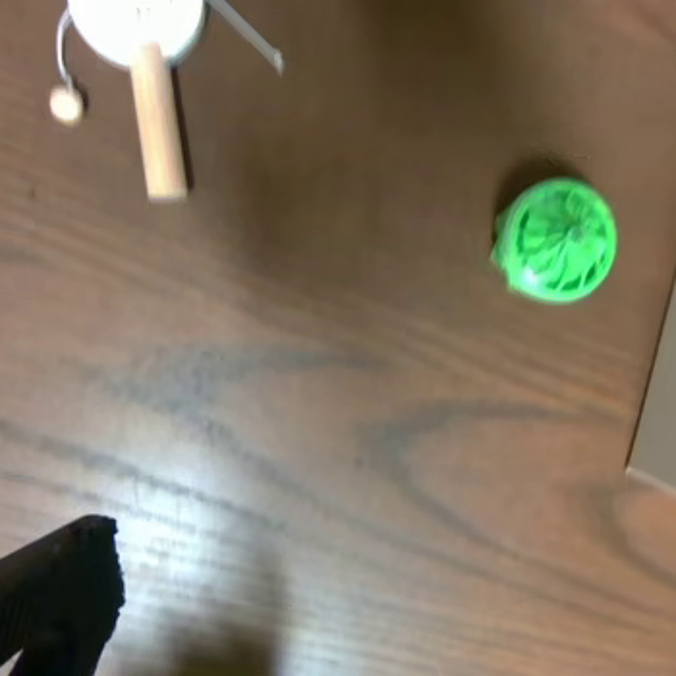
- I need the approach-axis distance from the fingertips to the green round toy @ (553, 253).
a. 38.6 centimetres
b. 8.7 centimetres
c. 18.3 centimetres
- c
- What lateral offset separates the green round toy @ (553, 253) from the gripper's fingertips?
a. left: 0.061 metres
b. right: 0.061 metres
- b
